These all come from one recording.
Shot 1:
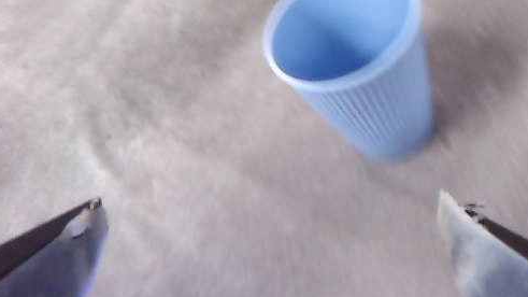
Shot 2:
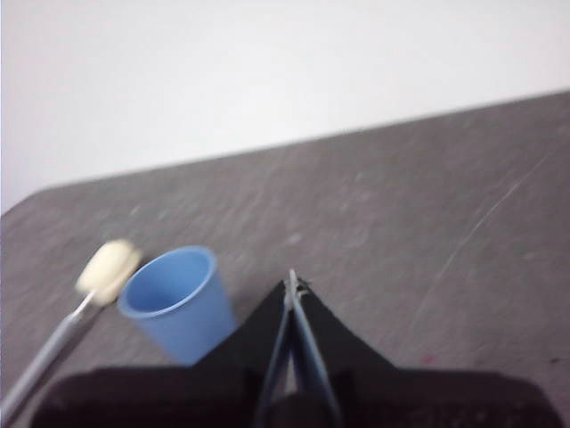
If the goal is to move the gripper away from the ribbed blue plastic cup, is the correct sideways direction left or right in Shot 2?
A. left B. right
B
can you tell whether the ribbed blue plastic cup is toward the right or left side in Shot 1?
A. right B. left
A
